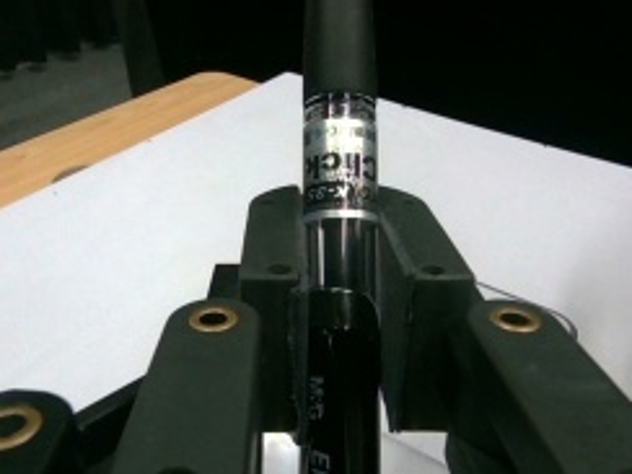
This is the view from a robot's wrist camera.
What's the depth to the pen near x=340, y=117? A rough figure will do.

I'd estimate 4 inches.

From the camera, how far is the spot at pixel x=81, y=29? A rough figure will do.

Around 97 inches.

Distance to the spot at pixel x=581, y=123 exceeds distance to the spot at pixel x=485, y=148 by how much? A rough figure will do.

The spot at pixel x=581, y=123 is 9 inches farther back.

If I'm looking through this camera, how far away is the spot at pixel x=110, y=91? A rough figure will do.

Somewhere near 87 inches.

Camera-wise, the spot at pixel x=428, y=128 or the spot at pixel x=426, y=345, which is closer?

The spot at pixel x=426, y=345 is in front.

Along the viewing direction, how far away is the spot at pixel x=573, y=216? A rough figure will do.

Estimated at 15 inches.

